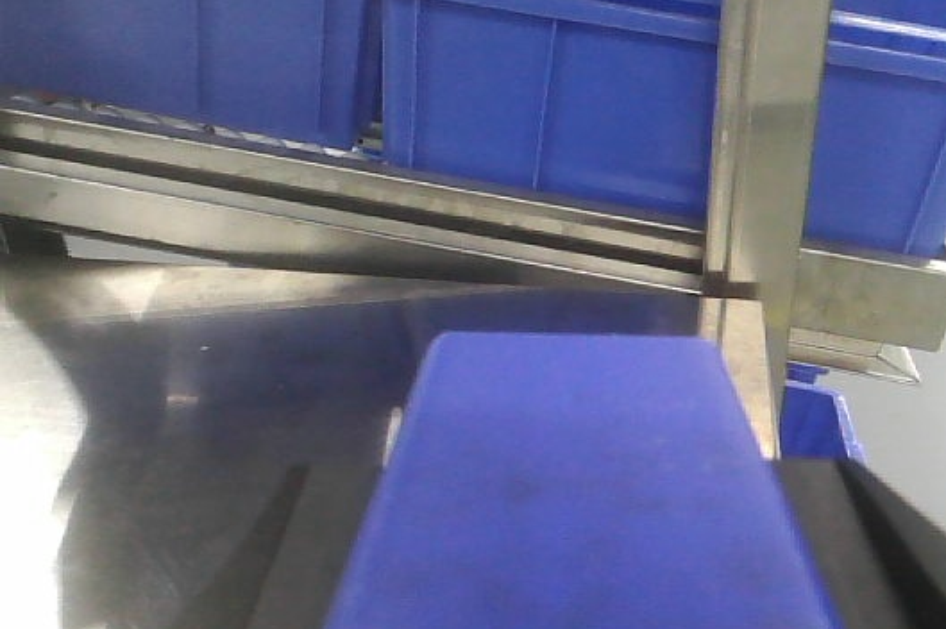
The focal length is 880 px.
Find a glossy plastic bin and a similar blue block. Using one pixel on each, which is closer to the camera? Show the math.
Glossy plastic bin: at (208, 2), depth: about 68.3 cm
Similar blue block: at (582, 565), depth: about 7.9 cm
Depths: 7.9 < 68.3
Closer: similar blue block
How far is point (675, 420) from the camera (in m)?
0.100
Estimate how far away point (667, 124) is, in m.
0.630
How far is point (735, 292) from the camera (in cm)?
59.7
